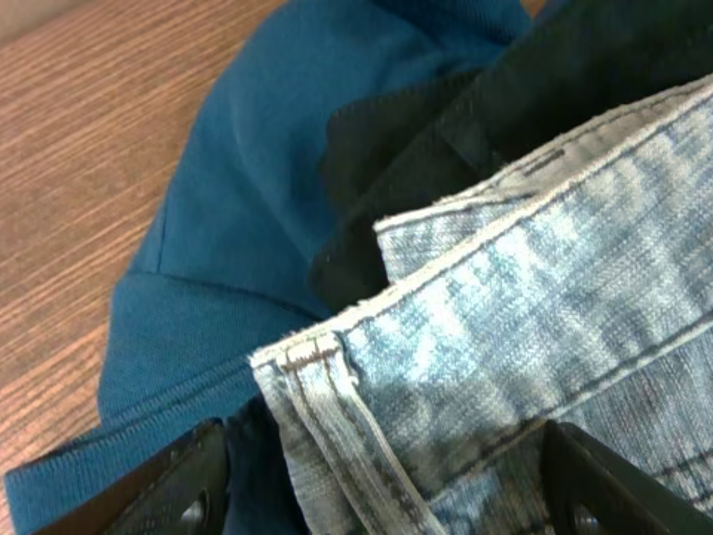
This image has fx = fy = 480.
Relative to my fingers, the pale denim near (646, 311) is on my right.
For the arm to point straight at the pale denim near (646, 311), its up/down shift in the gripper's own frame is 0.024 metres up.
Looking down the gripper's axis, the fingertips are behind the pale denim near (646, 311) by 0.009 metres.
